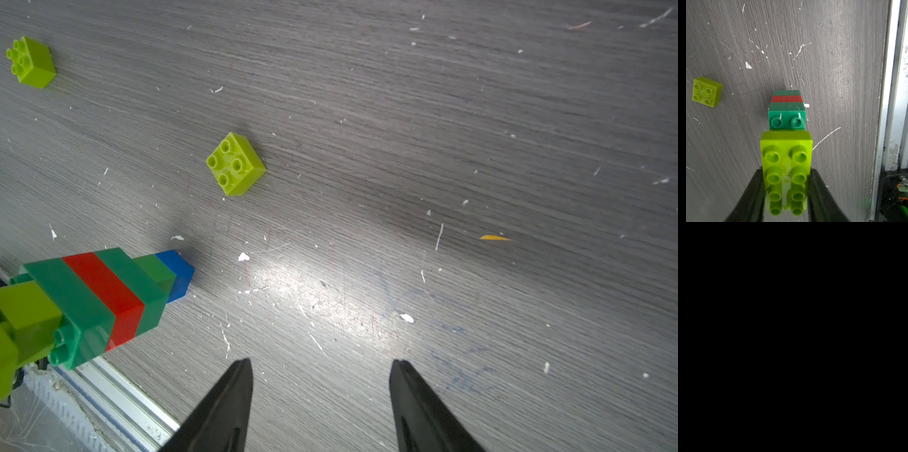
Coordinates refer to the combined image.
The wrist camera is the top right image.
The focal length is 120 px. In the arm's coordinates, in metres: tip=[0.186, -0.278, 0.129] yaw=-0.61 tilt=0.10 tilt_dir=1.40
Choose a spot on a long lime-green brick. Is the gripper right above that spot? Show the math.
Long lime-green brick: pixel (786, 153)
Going straight down, the gripper lands at: (784, 176)
Offset right in the picture ≈ 0.002 m
Offset up in the picture ≈ 0.031 m
Picture right, in the arm's axes = (cos(yaw), sin(yaw)) = (cos(-0.61), sin(-0.61)) = (0.820, -0.573)
Picture up, in the arm's axes = (-sin(yaw), cos(yaw)) = (0.573, 0.820)
Move = offset right × picture right + offset up × picture up = 0.002 × (0.820, -0.573) + 0.031 × (0.573, 0.820) = (0.019, 0.024) m
New position = tip + move = (0.186, -0.278) + (0.019, 0.024) = (0.205, -0.254) m
Distance to move = √(0.019² + 0.024²) = 0.031 m
Lined up (within 0.02 m)? 0.031 ≥ 0.02, so no
